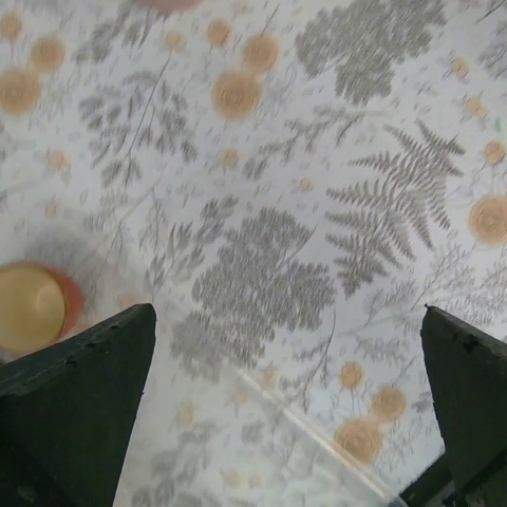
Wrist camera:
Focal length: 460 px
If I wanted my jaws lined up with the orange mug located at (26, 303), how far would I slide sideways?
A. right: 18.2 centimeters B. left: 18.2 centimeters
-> B.
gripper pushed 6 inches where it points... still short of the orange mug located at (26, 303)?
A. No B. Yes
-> A.
